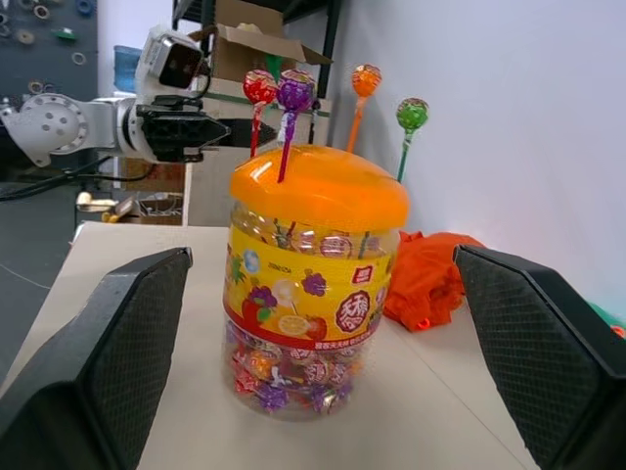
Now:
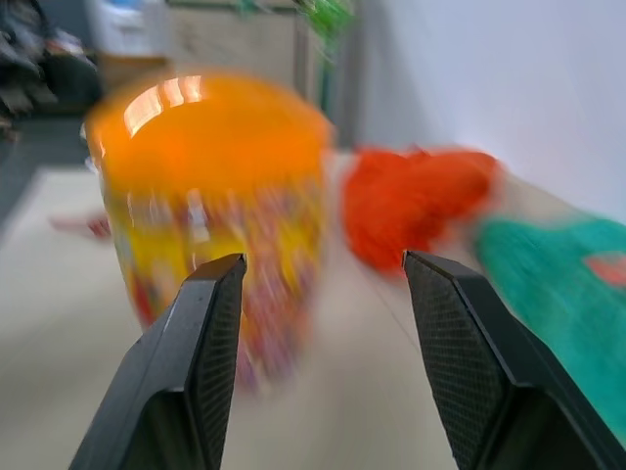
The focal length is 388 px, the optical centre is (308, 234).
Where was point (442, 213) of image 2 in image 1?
[457, 280]
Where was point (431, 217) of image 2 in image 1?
[449, 282]
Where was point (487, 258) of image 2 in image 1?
hidden
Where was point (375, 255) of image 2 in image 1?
[403, 309]
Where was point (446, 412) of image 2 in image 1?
on the gripper
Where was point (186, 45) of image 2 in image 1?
hidden
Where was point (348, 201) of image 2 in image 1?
hidden
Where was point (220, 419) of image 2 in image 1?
on the gripper
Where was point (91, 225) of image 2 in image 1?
hidden
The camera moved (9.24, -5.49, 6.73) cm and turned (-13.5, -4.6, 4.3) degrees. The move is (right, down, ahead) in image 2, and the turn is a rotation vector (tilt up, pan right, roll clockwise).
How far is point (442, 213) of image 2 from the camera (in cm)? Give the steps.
Same point in image 1: (457, 280)
Lens distortion: small
With the camera's turn undone = (457, 280) rotated by (13.5, 4.6, -4.3) degrees = (494, 175)
Shift in x = 494 − 442 = 52 px
Pixels from centre = 494 − 308 = 186 px
Depth = (focal length × move right − pixels from centre × move ahead) ÷ shift = (388 × 9.24 − 186 × 6.73) ÷ 52 = (3585.12 − 1251.78) ÷ 52 = 2333.34 ÷ 52 = 44.9 cm
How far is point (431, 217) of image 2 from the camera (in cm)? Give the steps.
Same point in image 1: (449, 282)
Lens distortion: small
With the camera's turn undone = (449, 282) rotated by (13.5, 4.6, -4.3) degrees = (486, 178)
Shift in x = 486 − 431 = 55 px
Pixels from centre = 486 − 308 = 178 px
Depth = (focal length × move right − pixels from centre × move ahead) ÷ shift = (388 × 9.24 − 178 × 6.73) ÷ 55 = (3585.12 − 1197.94) ÷ 55 = 2387.18 ÷ 55 = 43.4 cm
